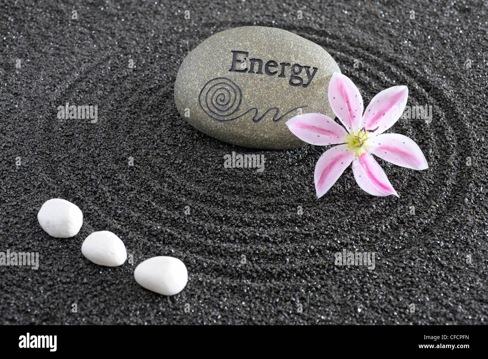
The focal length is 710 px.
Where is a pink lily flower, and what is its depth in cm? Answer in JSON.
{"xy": [359, 138], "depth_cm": 36.6}
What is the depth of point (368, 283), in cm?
35.3
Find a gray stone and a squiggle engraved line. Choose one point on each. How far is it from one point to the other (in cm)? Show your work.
Gray stone: at (253, 85), depth ≈ 40.0 cm
Squiggle engraved line: at (227, 100), depth ≈ 39.9 cm
Gap across the image ≈ 1.7 cm
Depth gap = 40.0 − 39.9 = 0.1 cm
Straight-line distance = √(gap across the image² + depth gap²) = √(1.7² + 0.1²) = 1.7 cm
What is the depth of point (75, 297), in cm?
34.2
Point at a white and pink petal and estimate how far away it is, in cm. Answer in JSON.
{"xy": [317, 129], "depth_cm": 36.5}
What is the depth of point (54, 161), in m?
0.40
